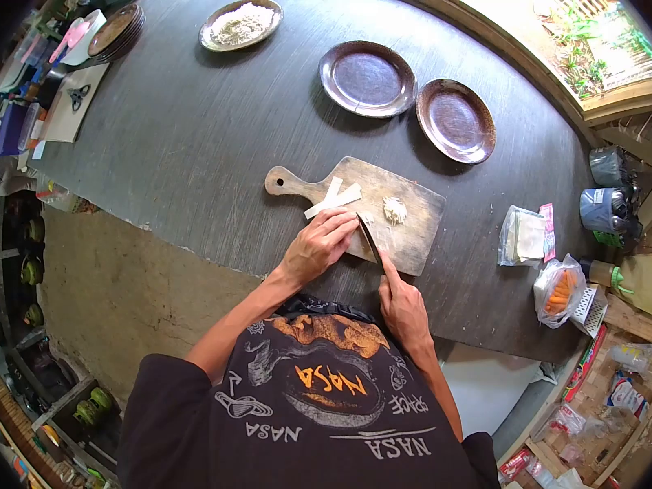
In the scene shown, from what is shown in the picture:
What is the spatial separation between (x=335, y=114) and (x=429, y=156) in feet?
0.637

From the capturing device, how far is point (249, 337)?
0.303 metres

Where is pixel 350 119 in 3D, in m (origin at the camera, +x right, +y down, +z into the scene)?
(0.044, -0.229, 0.417)

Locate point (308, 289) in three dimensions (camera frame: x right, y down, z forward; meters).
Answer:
(-0.032, 0.080, 0.444)

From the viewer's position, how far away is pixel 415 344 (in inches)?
14.33

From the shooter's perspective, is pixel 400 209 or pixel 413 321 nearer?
pixel 413 321

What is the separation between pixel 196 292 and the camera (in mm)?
1331

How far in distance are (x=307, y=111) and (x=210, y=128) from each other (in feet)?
0.610

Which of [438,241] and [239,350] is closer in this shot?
[239,350]

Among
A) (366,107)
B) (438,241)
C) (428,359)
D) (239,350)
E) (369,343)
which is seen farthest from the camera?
(438,241)

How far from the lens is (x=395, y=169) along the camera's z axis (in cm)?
43.3

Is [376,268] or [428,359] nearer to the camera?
[428,359]

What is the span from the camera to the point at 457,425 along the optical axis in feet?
1.053

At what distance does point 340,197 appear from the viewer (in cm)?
41.8

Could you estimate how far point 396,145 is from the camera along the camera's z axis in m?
0.431

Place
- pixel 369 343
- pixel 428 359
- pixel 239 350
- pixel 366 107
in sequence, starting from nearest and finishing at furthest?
pixel 239 350 < pixel 369 343 < pixel 428 359 < pixel 366 107

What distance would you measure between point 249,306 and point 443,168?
436 mm

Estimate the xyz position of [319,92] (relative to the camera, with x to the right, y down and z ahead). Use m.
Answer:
(-0.012, -0.289, 0.410)

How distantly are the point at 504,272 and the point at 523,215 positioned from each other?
0.141 meters

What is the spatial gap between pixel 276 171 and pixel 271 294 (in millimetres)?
205

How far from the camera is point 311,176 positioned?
1.400 feet

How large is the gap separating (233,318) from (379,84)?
1.633 feet

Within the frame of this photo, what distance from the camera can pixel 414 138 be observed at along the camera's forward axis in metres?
0.432
